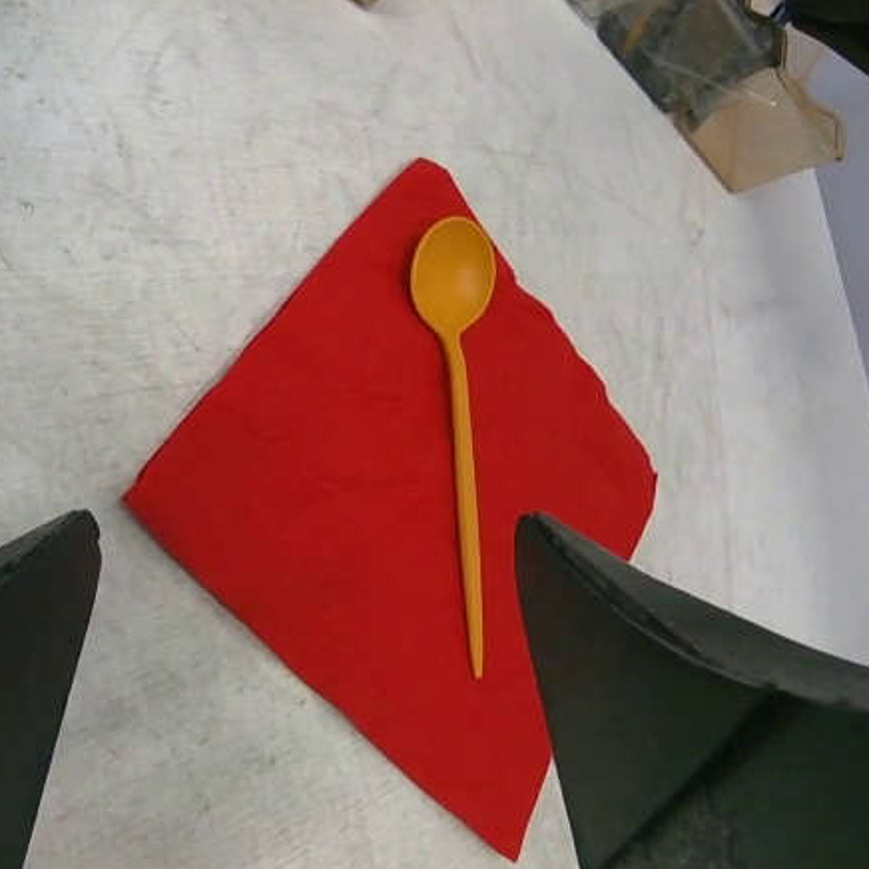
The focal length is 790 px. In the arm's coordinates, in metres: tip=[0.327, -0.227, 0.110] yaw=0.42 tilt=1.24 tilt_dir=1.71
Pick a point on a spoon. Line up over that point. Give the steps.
Spoon: at (451, 278)
Where the gripper would land: (113, 562)
Offset right in the picture: about 0.123 m
Offset up in the picture: about 0.118 m
Picture right, in the arm's axes = (cos(yaw), sin(yaw)) = (cos(0.42), sin(0.42)) = (0.913, 0.408)
Picture up, in the arm's axes = (-sin(yaw), cos(yaw)) = (-0.408, 0.913)
Move = offset right * picture right + offset up * picture up = 0.123 * (0.913, 0.408) + 0.118 * (-0.408, 0.913) = (0.064, 0.158) m
Goal = tip + move = (0.327, -0.227) + (0.064, 0.158) = (0.391, -0.069) m
Distance to move = sqrt(0.064^2 + 0.158^2) = 0.170 m
Lined up before the move (within 0.02 m)? 0.170 >= 0.02, so no
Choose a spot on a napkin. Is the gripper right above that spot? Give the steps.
Napkin: at (301, 489)
Where the gripper would land: (113, 562)
Offset right in the picture: about 0.062 m
Offset up in the picture: about 0.028 m
Picture right, in the arm's axes = (cos(yaw), sin(yaw)) = (cos(0.42), sin(0.42)) = (0.913, 0.408)
Picture up, in the arm's axes = (-sin(yaw), cos(yaw)) = (-0.408, 0.913)
Move = offset right * picture right + offset up * picture up = 0.062 * (0.913, 0.408) + 0.028 * (-0.408, 0.913) = (0.045, 0.051) m
Goal = tip + move = (0.327, -0.227) + (0.045, 0.051) = (0.372, -0.176) m
Distance to move = sqrt(0.045^2 + 0.051^2) = 0.068 m
Lined up (within 0.02 m)? 0.068 >= 0.02, so no
